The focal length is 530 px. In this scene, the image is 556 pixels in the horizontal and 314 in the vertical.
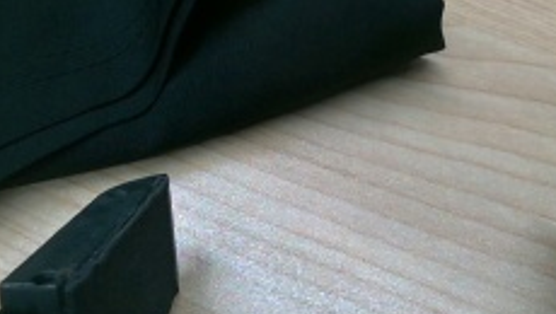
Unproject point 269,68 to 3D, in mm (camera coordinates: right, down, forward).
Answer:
(-2, -20, 123)

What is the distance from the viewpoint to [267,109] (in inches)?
4.91

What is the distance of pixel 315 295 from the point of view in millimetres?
106

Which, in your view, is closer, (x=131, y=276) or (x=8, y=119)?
(x=131, y=276)

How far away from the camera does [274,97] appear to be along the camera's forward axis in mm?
124

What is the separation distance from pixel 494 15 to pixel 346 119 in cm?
5.2

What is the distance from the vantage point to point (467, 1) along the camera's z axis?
14.1cm

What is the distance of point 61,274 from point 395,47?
0.090m

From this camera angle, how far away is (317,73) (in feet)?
0.406

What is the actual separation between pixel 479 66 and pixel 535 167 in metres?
0.031

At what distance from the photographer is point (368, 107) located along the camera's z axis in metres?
0.127

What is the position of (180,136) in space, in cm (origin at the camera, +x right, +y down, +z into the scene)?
(-2.2, -0.5, 12.4)

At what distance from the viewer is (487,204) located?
112 mm

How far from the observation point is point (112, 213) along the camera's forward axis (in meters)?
0.078

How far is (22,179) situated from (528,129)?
11.7cm

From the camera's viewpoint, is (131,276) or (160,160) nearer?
(131,276)

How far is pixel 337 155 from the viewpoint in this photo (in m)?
0.121

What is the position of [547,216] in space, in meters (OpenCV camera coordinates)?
(0.059, 0.013, 0.109)

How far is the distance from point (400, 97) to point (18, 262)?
0.305 ft

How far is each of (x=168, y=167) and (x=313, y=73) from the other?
4.0 cm
